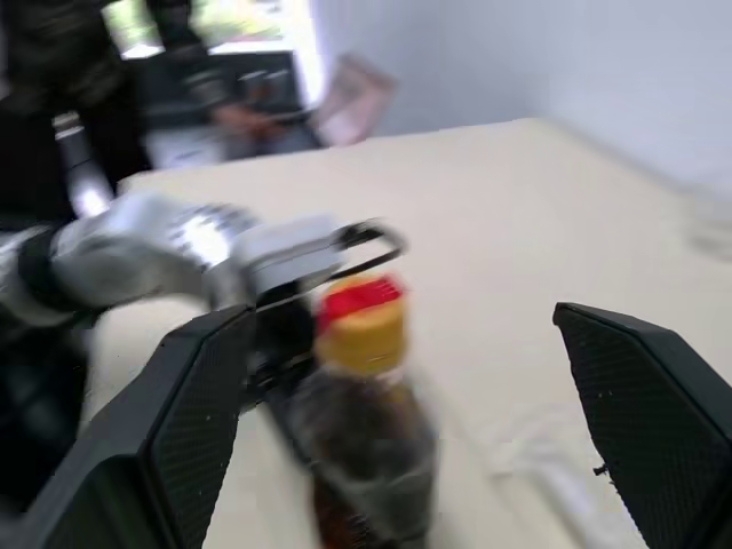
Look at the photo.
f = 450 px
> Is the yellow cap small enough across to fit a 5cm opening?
yes
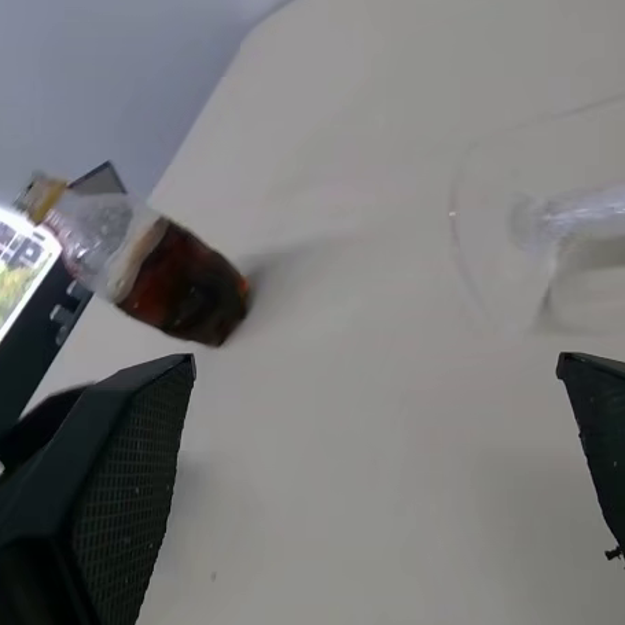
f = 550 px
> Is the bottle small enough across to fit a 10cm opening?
yes
